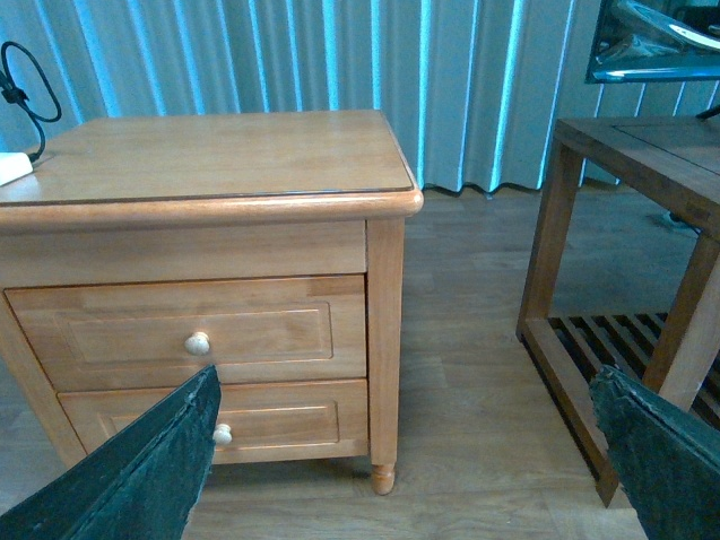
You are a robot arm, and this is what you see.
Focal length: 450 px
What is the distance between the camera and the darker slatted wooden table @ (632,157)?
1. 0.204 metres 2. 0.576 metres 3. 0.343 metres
2. 0.576 metres
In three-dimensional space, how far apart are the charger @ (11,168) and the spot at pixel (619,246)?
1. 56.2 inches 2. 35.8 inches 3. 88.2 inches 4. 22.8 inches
1. 56.2 inches
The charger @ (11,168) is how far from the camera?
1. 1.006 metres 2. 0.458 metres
2. 0.458 metres
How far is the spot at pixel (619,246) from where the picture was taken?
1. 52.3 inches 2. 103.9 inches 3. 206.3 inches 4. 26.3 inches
1. 52.3 inches
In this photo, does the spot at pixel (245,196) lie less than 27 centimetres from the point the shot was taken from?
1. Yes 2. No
2. No
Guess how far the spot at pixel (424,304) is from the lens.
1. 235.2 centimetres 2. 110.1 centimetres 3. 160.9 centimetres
2. 110.1 centimetres
